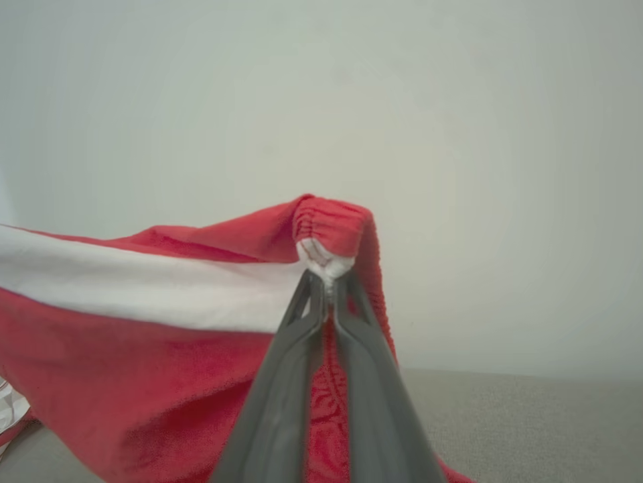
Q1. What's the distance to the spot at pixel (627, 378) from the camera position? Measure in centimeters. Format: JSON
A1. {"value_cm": 46.0}

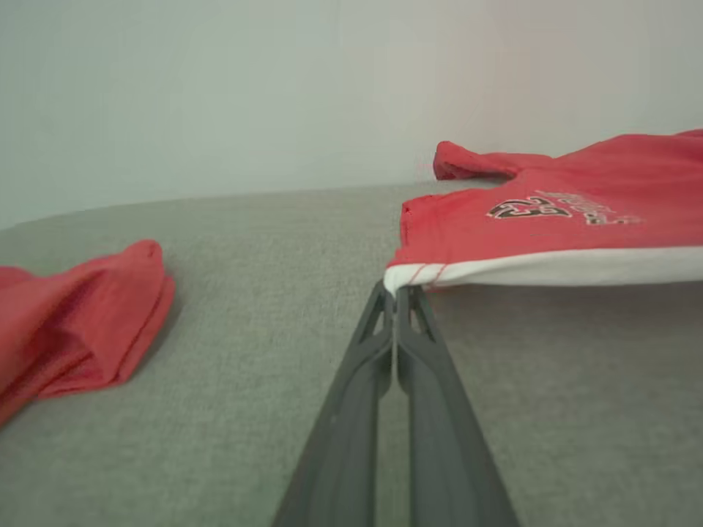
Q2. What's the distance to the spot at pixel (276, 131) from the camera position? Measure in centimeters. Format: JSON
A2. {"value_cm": 42.3}

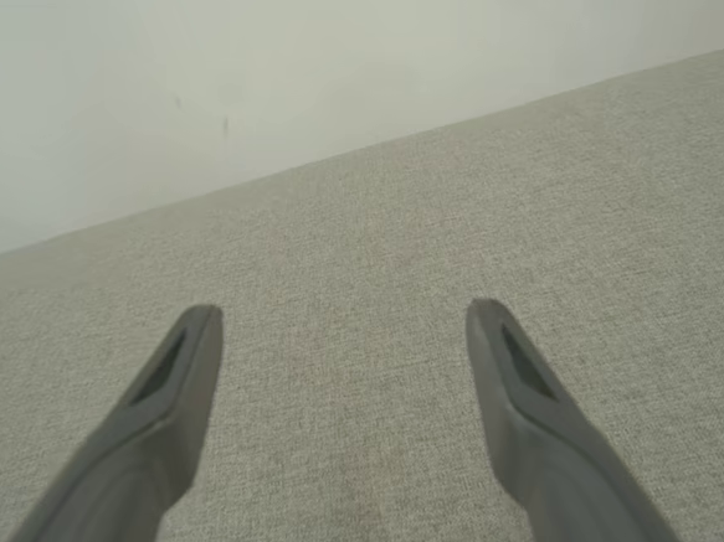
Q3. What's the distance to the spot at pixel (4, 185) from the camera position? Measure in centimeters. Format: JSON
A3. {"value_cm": 63.8}

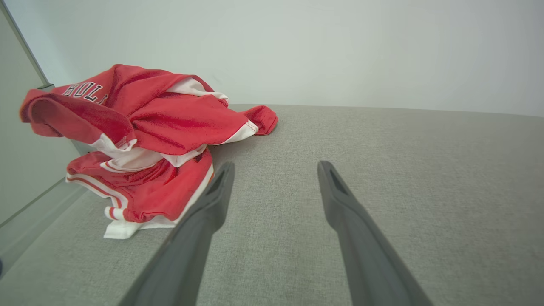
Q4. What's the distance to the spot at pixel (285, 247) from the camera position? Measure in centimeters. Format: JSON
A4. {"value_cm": 19.1}

